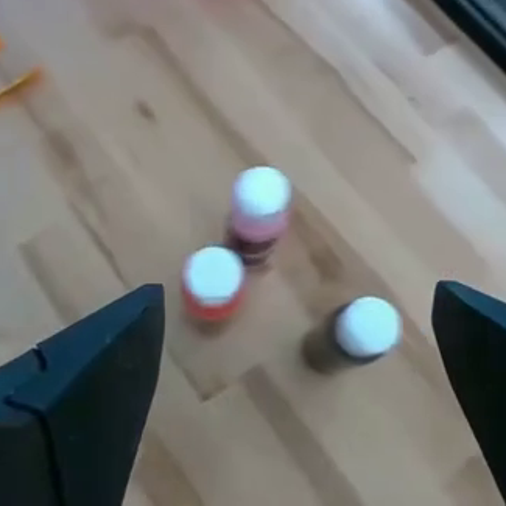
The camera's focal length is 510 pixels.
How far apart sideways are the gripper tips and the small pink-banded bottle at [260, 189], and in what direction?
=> left 1.2 cm
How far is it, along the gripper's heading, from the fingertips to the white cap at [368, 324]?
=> 11.3 cm
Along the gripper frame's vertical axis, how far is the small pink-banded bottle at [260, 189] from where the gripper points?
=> down 2.1 cm
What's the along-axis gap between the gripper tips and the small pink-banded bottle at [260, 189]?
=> 15.3 cm
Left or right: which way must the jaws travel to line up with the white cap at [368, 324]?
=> right
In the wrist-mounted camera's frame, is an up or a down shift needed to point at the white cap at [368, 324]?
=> down
